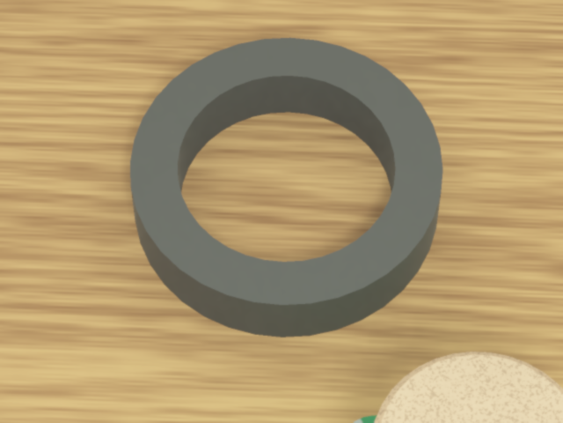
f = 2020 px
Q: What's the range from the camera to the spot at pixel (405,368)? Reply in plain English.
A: About 69.2 centimeters from the camera.
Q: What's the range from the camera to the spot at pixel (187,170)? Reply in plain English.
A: About 73.2 centimeters from the camera.
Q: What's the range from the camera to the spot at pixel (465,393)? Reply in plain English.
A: About 57.9 centimeters from the camera.
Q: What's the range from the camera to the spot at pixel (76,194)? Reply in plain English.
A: About 72.7 centimeters from the camera.
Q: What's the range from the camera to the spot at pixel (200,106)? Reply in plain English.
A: About 71.7 centimeters from the camera.
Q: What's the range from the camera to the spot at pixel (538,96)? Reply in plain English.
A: About 74.8 centimeters from the camera.
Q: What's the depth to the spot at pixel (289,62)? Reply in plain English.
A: Roughly 72.7 centimeters.
